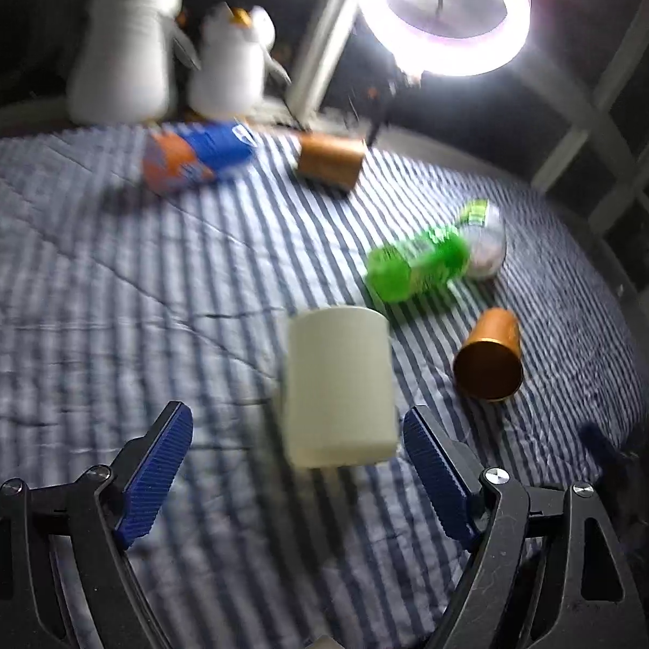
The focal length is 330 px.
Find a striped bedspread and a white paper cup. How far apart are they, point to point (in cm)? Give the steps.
Striped bedspread: at (49, 299), depth ≈ 22.6 cm
White paper cup: at (340, 399), depth ≈ 18.6 cm
Gap across the image ≈ 24.5 cm
Depth gap = 22.6 - 18.6 = 4.0 cm
Straight-line distance = √(gap across the image² + depth gap²) = √(24.5² + 4.0²) = 24.8 cm
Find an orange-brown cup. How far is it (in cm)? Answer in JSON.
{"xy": [486, 365], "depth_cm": 31.6}
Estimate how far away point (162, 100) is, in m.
0.396
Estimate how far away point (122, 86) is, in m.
0.335
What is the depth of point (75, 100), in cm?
33.3
